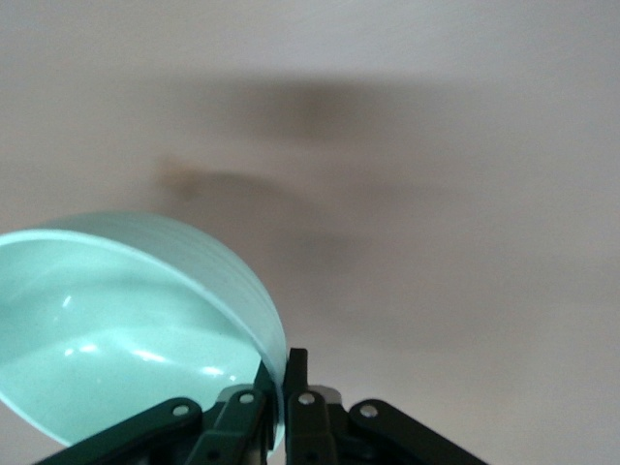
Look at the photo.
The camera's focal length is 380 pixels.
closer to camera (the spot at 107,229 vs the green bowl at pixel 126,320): spot at 107,229
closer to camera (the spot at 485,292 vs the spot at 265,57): spot at 265,57
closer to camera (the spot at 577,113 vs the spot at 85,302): spot at 85,302
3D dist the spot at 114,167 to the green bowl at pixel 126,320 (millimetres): 118
